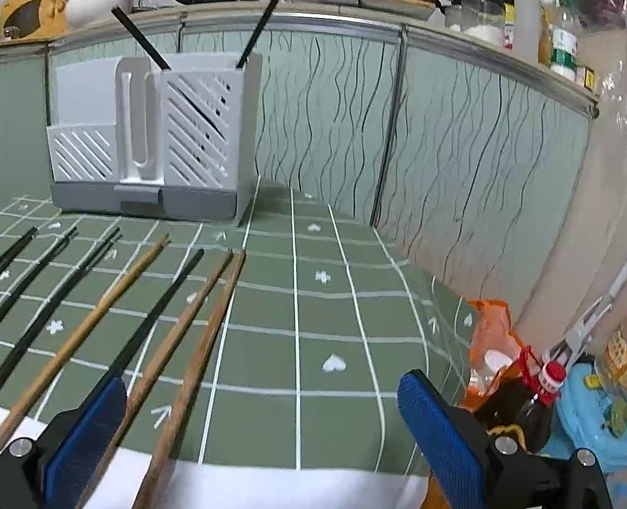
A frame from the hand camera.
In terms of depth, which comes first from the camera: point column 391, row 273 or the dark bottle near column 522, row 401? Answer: point column 391, row 273
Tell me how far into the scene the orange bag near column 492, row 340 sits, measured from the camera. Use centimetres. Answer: approx. 60.8 centimetres
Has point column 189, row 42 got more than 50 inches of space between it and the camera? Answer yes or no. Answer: no
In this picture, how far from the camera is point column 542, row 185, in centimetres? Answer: approx. 58.1 centimetres
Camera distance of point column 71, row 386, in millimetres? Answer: approx. 147 millimetres
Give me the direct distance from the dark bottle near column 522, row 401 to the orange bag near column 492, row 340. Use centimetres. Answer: approx. 19.0 centimetres
